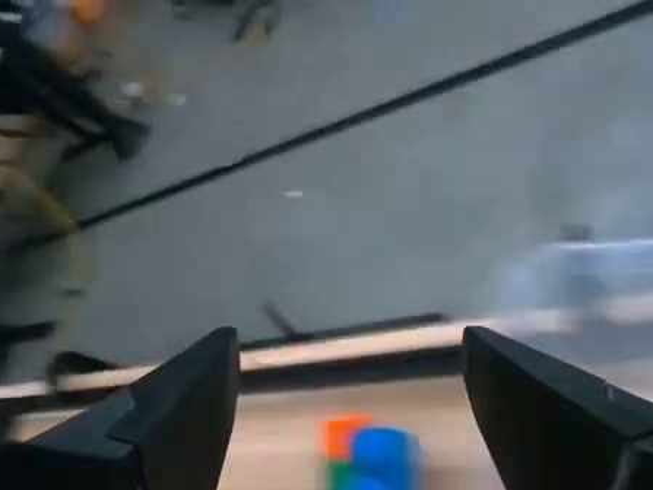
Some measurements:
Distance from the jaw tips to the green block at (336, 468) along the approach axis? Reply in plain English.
The green block at (336, 468) lies ahead of the gripper tips, along the gripper axis, by 192 millimeters.

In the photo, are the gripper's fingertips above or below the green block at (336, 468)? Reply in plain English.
The gripper's fingertips appear above the green block at (336, 468) in the photo.

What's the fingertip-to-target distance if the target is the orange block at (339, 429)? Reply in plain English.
The Euclidean distance from the gripper fingertips to the orange block at (339, 429) is 296 millimeters.

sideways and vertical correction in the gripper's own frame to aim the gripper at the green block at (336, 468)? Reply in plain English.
To line the gripper up with the green block at (336, 468) in its own frame, it should move 9 millimeters right and 222 millimeters down.

